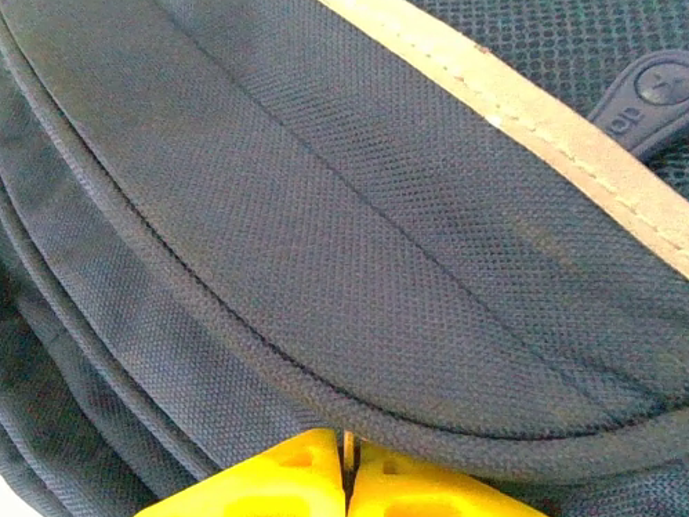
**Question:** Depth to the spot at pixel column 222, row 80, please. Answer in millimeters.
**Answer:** 114 mm

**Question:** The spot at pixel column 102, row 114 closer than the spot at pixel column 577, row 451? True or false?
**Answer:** False

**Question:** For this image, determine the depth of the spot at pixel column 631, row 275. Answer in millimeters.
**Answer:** 78 mm

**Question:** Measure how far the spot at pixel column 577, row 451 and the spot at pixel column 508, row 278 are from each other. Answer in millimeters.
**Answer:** 27 mm

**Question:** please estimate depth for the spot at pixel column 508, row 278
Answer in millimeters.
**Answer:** 85 mm

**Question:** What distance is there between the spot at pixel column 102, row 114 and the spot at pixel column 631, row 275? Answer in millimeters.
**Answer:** 105 mm

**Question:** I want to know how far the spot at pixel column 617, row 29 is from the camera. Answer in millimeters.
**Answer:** 98 mm

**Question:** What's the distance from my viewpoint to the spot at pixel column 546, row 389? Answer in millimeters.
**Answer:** 76 mm

